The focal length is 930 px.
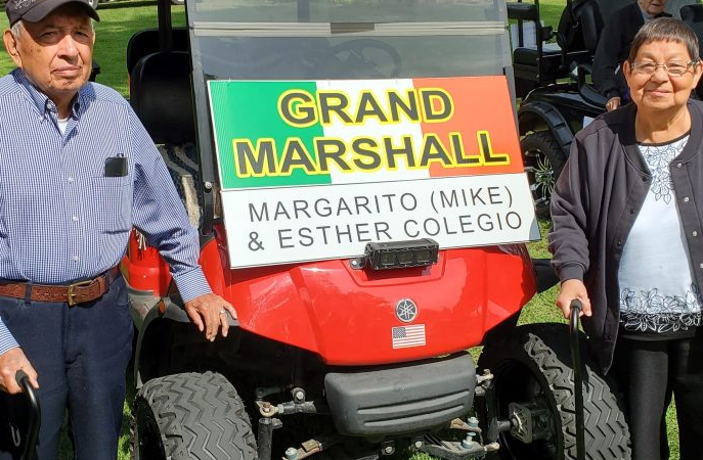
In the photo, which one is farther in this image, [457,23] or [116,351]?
[457,23]

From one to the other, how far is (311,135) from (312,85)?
0.62 ft

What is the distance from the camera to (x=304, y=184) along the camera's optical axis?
3076 mm

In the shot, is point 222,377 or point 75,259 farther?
point 222,377

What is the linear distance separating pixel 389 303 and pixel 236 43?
106 centimetres

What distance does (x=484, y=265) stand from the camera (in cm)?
308

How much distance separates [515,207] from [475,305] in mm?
459

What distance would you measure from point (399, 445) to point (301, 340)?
22.6 inches

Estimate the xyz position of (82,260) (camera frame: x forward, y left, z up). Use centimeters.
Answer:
(254, 74, -8)

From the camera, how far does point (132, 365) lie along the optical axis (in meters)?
4.54

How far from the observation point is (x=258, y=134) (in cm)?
307

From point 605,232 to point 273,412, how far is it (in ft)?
3.98

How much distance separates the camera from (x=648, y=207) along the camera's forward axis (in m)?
2.92

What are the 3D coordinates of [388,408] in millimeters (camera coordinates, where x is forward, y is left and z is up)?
(2836, -113, -548)

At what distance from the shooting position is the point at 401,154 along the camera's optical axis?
3199mm

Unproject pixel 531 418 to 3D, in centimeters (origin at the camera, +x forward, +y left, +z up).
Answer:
(316, -62, -65)

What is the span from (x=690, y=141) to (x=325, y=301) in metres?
1.24

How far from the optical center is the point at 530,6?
6.63 m

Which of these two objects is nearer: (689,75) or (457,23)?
(689,75)

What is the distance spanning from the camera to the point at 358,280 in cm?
293

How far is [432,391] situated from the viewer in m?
2.87
